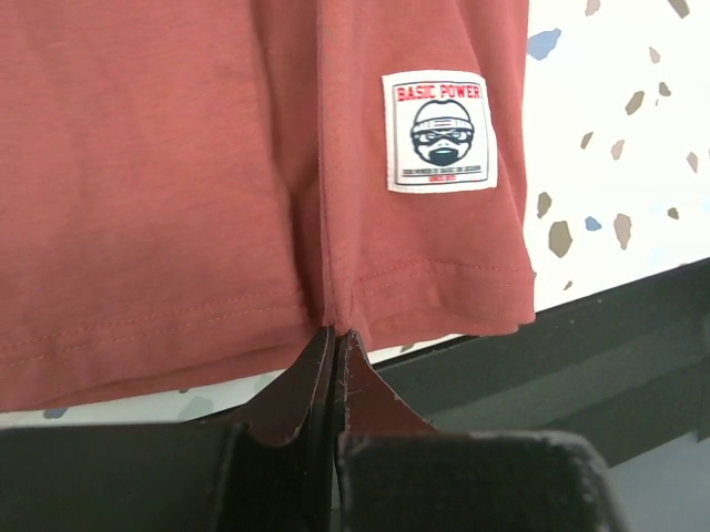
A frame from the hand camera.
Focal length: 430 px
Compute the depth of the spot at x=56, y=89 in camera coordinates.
approximately 13 centimeters
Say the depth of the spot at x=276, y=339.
approximately 16 centimeters
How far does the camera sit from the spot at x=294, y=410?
approximately 8 centimeters
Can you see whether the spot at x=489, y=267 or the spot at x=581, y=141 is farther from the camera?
the spot at x=581, y=141
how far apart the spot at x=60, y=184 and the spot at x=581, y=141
approximately 21 centimeters
